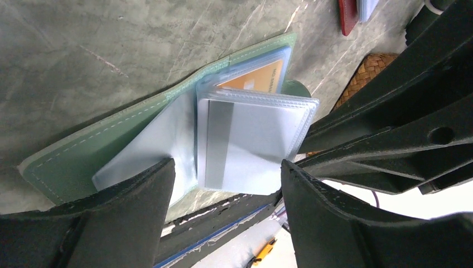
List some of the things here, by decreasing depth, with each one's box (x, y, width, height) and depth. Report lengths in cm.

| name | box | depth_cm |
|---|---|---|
| red card holder | [339, 0, 20, 36] | 19.4 |
| orange card | [217, 60, 66, 33] | 15.8 |
| white plastic card | [197, 88, 121, 107] | 14.1 |

